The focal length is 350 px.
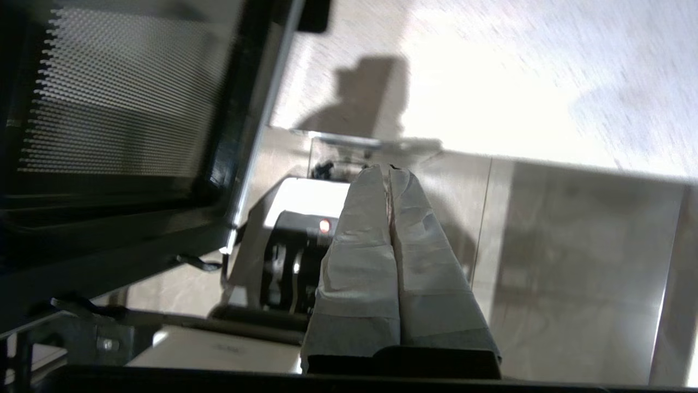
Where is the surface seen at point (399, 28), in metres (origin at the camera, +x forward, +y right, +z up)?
(0.332, 0.047, 0.161)

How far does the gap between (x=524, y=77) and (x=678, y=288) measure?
26.2 cm

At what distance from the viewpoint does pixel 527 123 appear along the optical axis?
1.075ft

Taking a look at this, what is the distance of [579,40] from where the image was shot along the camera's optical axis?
316 millimetres

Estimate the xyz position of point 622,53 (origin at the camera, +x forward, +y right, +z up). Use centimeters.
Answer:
(31.4, 24.6, 13.0)

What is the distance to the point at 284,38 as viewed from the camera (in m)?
0.284

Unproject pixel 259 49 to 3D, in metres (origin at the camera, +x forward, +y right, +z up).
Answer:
(0.275, -0.072, 0.116)

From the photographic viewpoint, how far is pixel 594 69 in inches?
12.49

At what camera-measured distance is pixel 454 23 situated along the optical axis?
32.6 cm

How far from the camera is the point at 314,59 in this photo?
13.50 inches

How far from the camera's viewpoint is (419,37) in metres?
0.331

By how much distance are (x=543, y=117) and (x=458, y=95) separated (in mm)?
81

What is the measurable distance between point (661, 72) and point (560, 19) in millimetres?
101

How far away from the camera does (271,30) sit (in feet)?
0.898

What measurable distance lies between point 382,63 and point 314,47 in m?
0.068

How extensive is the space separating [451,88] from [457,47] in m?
0.038

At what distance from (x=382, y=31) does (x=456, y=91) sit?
91mm

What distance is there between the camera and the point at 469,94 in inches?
13.02
